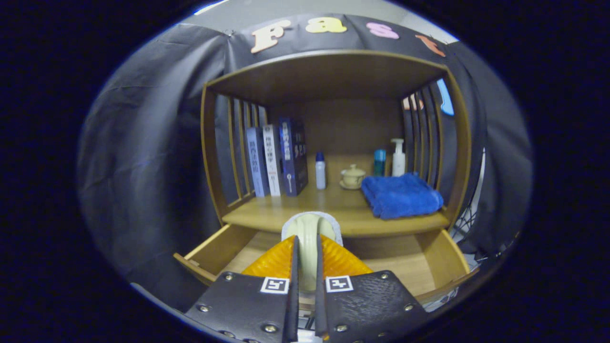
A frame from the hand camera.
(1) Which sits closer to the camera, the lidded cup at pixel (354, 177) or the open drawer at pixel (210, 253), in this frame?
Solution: The open drawer is nearer the lens.
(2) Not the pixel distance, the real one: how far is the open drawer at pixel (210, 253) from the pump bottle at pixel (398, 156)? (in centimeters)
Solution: They're about 61.0 cm apart.
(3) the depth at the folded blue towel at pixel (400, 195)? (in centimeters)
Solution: Depth: 29.3 cm.
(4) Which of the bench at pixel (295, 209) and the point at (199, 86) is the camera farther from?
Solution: The point at (199, 86) is deeper.
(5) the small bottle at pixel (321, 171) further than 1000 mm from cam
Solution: No.
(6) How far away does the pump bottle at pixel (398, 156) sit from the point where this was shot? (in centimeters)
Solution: Around 44.9 cm.
